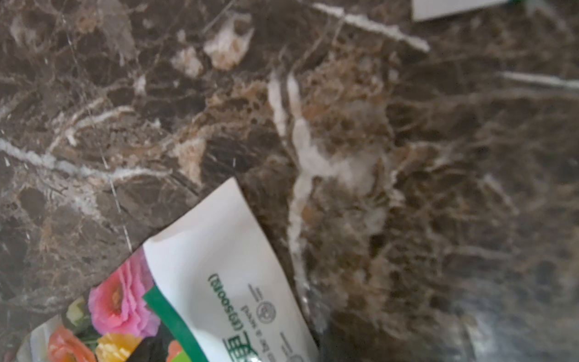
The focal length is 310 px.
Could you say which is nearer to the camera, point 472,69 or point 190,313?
point 472,69

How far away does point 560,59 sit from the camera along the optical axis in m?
0.076

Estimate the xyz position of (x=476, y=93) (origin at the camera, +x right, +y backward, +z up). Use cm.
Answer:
(4.3, -8.1, 1.9)

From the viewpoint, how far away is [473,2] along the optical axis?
7.5 centimetres

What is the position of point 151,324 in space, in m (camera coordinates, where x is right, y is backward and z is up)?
(-0.051, -0.108, -0.050)

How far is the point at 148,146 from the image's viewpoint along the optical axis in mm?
102

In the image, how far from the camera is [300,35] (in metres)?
0.086

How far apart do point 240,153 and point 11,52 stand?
0.351 feet

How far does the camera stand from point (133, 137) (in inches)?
4.06

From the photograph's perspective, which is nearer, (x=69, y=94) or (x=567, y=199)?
(x=567, y=199)

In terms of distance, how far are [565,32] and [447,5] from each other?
0.078 ft

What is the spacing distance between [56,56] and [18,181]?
0.057m

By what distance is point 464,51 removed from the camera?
0.079m

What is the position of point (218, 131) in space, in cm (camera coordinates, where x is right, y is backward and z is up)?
(-2.3, -9.6, 1.5)

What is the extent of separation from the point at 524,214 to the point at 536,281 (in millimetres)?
16

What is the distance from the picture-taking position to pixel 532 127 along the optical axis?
0.262 feet

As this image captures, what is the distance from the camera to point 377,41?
82 mm

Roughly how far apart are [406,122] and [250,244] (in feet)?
0.181

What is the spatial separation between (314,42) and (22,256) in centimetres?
15.5

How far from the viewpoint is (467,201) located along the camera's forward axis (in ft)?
0.280

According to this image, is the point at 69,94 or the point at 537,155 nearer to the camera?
the point at 537,155
